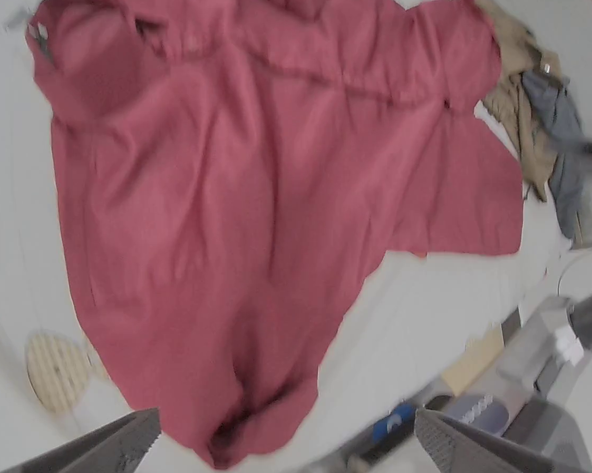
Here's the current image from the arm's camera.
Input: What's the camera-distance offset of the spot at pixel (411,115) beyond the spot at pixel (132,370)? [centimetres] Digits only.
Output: 18.0
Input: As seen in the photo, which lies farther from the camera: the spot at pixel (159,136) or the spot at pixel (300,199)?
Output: spot at pixel (300,199)
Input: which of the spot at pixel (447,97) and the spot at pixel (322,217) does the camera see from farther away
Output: spot at pixel (447,97)
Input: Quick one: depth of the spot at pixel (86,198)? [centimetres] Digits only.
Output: 16.2
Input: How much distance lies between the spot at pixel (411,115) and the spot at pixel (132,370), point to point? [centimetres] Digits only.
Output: 39.7
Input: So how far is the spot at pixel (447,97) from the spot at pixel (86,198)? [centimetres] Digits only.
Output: 46.5
